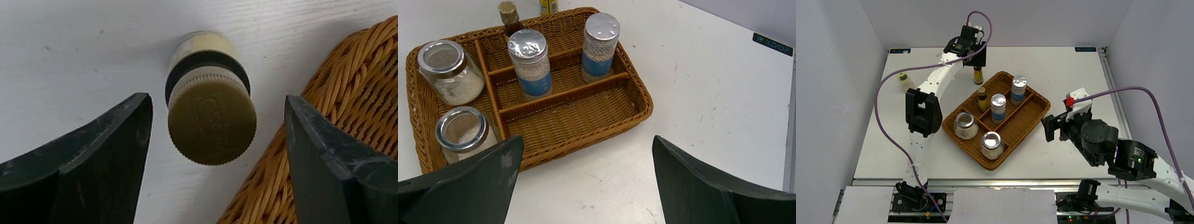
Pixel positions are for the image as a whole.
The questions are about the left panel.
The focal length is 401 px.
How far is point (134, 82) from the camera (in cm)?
27.3
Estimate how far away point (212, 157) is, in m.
0.126
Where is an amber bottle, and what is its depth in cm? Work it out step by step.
Location: (210, 124)
Endpoints: (166, 103), (249, 93)
Size in pixels = √((249 - 166)² + (103 - 93)²) = 84 px
Actual size ≈ 2.7 cm
Depth = focal length × actual size / size in pixels = 401 × 2.7 / 84 = 12.9 cm
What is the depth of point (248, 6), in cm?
27.3
